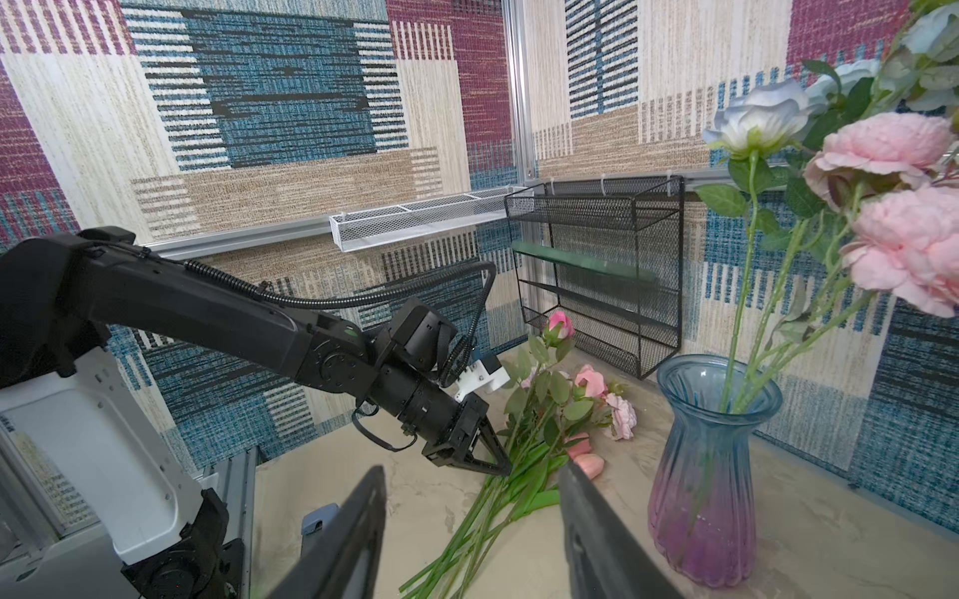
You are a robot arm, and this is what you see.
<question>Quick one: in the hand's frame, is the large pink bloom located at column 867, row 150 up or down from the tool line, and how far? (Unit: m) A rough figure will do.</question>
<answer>0.07 m up</answer>
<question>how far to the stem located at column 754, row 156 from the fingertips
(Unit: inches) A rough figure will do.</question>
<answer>about 17 in</answer>
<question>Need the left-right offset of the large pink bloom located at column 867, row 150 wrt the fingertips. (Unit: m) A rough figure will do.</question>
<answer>0.29 m to the right</answer>
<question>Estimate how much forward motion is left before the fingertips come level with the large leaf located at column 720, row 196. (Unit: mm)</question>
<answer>about 314 mm</answer>
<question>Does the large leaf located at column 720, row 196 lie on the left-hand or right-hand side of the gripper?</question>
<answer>right</answer>
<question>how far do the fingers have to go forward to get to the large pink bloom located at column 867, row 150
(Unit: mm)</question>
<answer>about 206 mm</answer>
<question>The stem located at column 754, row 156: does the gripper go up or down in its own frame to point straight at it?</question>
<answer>up</answer>
